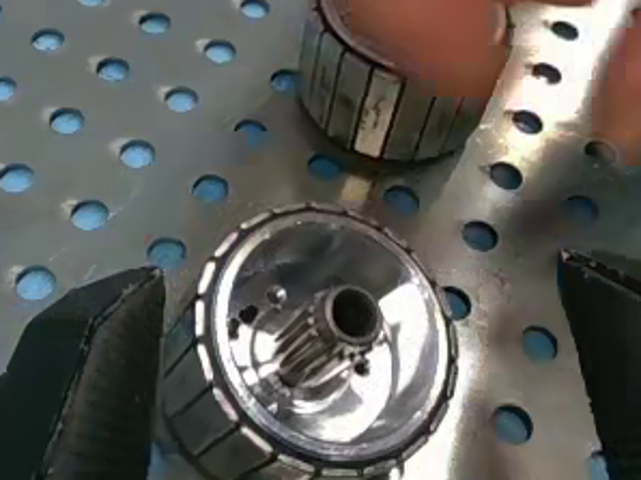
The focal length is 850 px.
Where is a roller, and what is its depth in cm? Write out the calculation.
Pixel: (315, 356)
Edge pixels: (192, 295), (430, 434)
Size in the image = √((430 - 192)² + (434 - 295)²) = 276 px
True size ≈ 3.6 cm
Depth = focal length · true size / size in the image = 850 · 3.6 / 276 = 11.1 cm
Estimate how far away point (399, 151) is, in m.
0.168
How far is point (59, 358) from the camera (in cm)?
7.7
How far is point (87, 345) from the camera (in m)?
0.079
